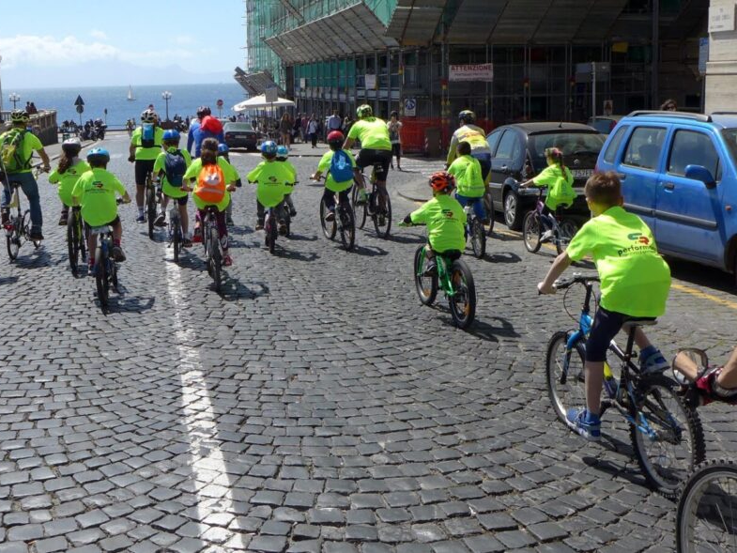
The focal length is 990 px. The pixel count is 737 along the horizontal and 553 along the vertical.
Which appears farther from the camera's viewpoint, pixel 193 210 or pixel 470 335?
pixel 193 210

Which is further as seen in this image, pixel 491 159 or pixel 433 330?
pixel 491 159

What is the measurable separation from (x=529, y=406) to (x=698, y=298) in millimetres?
4416

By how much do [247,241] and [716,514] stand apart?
10925 mm

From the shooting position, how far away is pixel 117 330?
8.20 m

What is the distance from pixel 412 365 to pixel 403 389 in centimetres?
63

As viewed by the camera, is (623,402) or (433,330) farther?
(433,330)

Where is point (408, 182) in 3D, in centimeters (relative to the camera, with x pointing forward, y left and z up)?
(2440, -98, 231)

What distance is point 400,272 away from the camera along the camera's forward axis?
11284 millimetres

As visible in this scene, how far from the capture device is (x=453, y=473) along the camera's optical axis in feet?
16.8

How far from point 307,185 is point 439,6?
53.3ft

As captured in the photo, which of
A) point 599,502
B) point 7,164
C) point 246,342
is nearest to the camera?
point 599,502

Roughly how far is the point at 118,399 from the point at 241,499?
1866 mm

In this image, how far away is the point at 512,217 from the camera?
48.7 ft

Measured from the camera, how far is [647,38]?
4082cm

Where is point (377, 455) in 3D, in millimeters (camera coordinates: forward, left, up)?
(5343, -49, -968)

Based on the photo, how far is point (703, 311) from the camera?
30.7 ft

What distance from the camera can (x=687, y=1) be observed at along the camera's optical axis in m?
38.4

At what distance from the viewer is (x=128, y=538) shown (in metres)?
4.27

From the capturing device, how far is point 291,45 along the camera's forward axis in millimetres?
60444

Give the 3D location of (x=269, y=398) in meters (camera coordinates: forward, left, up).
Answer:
(6.37, 0.64, -0.79)

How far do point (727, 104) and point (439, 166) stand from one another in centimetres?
1146

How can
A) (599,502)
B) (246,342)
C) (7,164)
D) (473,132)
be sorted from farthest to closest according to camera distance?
(473,132)
(7,164)
(246,342)
(599,502)
